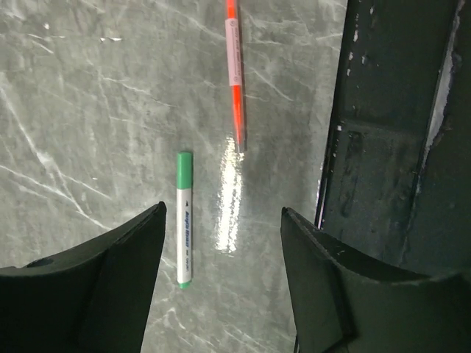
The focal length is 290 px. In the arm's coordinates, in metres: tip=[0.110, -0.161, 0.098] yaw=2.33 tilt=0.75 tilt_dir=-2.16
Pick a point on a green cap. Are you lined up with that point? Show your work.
Green cap: pixel (185, 157)
Where the gripper would land, going straight down: (251, 183)
Gap right in the image ≈ -0.055 m
Gap up in the image ≈ 0.020 m
Image right, in the arm's axes = (cos(yaw), sin(yaw)) = (cos(2.33), sin(2.33)) = (-0.688, 0.725)
Image up, in the arm's axes = (-sin(yaw), cos(yaw)) = (-0.725, -0.688)
Move = gap right × image right + gap up × image up = -0.055 × (-0.688, 0.725) + 0.020 × (-0.725, -0.688) = (0.023, -0.054) m
New position = tip + move = (0.110, -0.161) + (0.023, -0.054) = (0.133, -0.215) m
Length of the move = √(0.023² + (-0.054)²) = 0.059 m
Lined up (within 0.02 m)? 0.059 ≥ 0.02, so no
